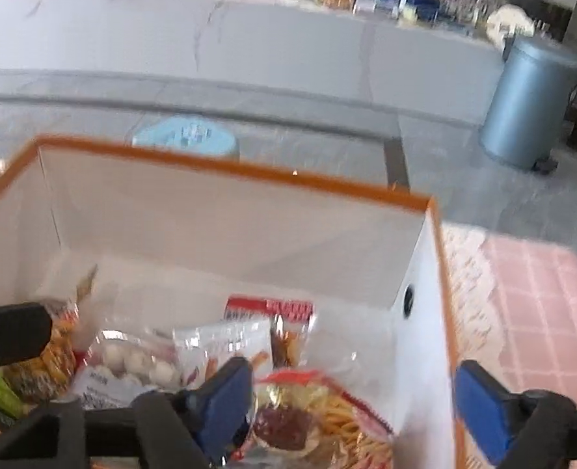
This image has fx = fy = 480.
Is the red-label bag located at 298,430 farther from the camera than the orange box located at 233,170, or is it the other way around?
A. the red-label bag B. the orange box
B.
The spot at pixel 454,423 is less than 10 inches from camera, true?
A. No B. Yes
B.
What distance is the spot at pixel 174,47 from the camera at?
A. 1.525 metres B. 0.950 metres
A.
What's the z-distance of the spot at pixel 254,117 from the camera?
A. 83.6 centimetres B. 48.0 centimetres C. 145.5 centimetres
C.
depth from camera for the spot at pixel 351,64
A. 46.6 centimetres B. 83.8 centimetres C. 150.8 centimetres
C.
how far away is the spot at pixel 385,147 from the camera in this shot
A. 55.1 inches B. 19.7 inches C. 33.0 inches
A.
